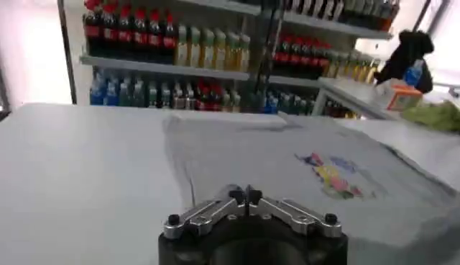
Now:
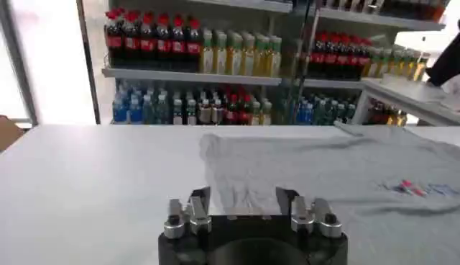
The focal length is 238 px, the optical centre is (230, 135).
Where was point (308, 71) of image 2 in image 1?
[274, 69]
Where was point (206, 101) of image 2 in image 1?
[180, 92]
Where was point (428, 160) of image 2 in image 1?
[340, 142]
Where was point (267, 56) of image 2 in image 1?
[237, 53]
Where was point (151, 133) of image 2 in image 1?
[124, 113]
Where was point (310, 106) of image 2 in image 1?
[276, 101]
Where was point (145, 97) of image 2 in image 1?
[122, 86]
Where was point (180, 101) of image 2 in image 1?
[155, 91]
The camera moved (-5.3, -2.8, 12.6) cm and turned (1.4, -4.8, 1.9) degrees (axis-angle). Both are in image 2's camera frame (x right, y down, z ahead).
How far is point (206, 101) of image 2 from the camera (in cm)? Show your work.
Same point in image 1: (180, 92)
Lens distortion: small
Without the rotation = (180, 92) rotated by (-1.4, 4.8, -1.9) degrees = (199, 100)
Shift in x = 199 − 206 = -7 px, too small to triangulate
Depth by eye ≈ 125.3 cm
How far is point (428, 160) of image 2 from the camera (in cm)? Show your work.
Same point in image 1: (340, 142)
Lens distortion: small
Without the rotation = (340, 142) rotated by (-1.4, 4.8, -1.9) degrees = (366, 144)
Shift in x = 366 − 428 = -62 px
Pixels from centre = 366 − 230 = 136 px
Depth = (focal length × move right − pixels from centre × move ahead) / shift = (238 × (-5.3) − 136 × 12.6) / (-62) = (-1261.4 − 1713.6) / (-62) = -2975 / (-62) = 48.0 cm
